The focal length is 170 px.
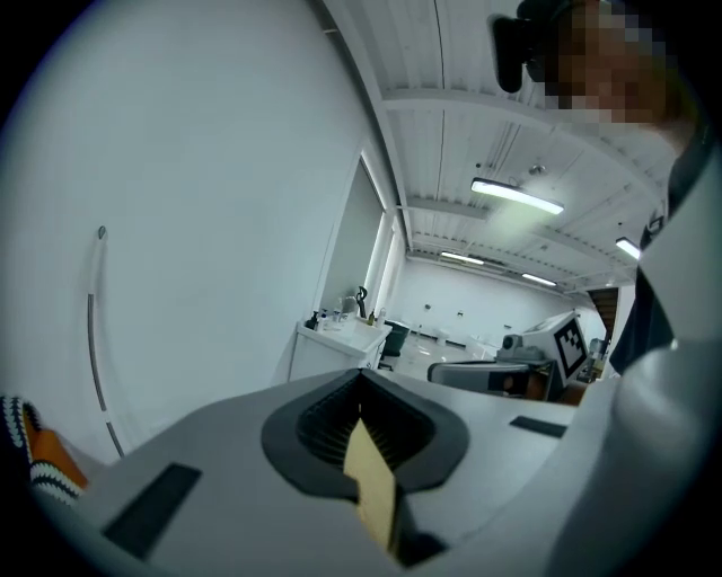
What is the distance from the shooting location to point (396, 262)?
400.7 centimetres

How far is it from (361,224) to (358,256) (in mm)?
398

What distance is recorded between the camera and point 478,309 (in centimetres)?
395.9

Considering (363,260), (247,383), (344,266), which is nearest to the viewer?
(247,383)

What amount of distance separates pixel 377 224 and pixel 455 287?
294.1 centimetres

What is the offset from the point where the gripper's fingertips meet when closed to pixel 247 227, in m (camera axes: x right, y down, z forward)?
(-0.479, -0.309, 0.501)

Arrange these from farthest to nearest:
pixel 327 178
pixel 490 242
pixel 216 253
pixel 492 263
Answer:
pixel 492 263 > pixel 490 242 > pixel 327 178 > pixel 216 253

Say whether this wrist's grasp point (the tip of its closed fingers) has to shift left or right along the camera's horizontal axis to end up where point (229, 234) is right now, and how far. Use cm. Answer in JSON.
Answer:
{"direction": "left", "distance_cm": 51.5}

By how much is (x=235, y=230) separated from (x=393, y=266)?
3539 millimetres

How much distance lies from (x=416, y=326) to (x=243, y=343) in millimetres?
4255

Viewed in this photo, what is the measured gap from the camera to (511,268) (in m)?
3.601

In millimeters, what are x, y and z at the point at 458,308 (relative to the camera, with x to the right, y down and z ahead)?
(2599, 539, 4104)

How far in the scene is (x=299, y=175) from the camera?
2.553 ft

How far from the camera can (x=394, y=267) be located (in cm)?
393.7

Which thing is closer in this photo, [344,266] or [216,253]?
[216,253]

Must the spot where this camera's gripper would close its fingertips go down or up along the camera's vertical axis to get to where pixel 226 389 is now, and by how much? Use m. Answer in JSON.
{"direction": "down", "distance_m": 0.439}

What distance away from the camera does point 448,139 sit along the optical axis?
129.6 centimetres

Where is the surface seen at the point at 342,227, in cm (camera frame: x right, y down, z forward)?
(-17.7, -60.2, 161.0)

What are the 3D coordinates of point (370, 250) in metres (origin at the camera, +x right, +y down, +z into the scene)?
(0.155, -0.562, 2.511)

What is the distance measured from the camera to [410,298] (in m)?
4.455

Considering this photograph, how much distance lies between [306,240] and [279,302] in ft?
1.307

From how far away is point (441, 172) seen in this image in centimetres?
183.4

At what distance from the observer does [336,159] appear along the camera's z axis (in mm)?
1009

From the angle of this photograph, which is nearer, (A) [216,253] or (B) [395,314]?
(A) [216,253]

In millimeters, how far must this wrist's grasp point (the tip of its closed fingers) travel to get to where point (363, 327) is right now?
1560

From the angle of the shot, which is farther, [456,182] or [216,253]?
[456,182]

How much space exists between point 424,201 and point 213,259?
2.958 metres
